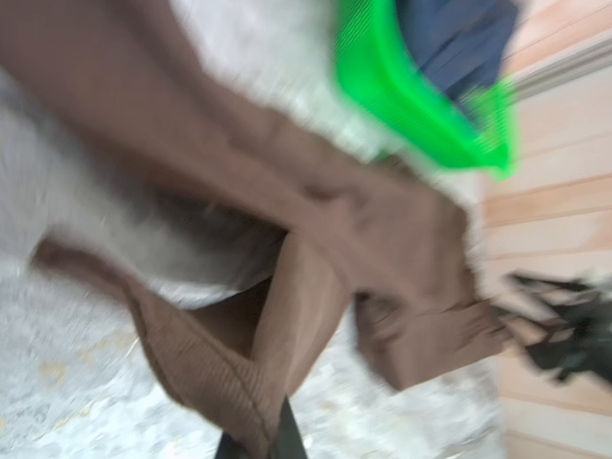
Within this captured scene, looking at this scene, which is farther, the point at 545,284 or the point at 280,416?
the point at 545,284

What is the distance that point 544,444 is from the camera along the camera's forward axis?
679 mm

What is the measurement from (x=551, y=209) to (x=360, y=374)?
0.576 meters

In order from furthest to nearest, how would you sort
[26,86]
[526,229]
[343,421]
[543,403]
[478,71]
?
1. [526,229]
2. [543,403]
3. [478,71]
4. [343,421]
5. [26,86]

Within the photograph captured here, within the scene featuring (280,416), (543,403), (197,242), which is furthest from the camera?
(543,403)

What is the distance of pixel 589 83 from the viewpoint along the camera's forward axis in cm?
72.0

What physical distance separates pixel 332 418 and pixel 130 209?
27.9cm

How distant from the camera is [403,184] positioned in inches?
18.06

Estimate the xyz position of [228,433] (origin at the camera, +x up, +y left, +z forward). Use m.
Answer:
(-0.044, 0.018, 0.075)

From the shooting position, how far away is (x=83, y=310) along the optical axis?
20.1cm

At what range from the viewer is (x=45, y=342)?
18.4cm

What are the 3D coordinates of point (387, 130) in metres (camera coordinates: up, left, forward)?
(0.135, -0.113, 0.496)

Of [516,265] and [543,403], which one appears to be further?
[516,265]

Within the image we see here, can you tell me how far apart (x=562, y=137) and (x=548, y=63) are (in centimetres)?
14.1

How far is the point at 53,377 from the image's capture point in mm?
185

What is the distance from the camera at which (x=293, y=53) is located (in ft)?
1.289

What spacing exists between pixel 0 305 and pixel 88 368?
64 mm

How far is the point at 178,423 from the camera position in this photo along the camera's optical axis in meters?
0.237

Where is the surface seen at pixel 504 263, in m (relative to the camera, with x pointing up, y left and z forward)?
(-0.067, -0.414, 0.773)

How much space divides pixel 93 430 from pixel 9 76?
0.731 ft

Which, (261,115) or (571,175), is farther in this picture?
(571,175)

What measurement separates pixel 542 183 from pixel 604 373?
45.5cm

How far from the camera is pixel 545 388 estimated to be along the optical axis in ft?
2.255
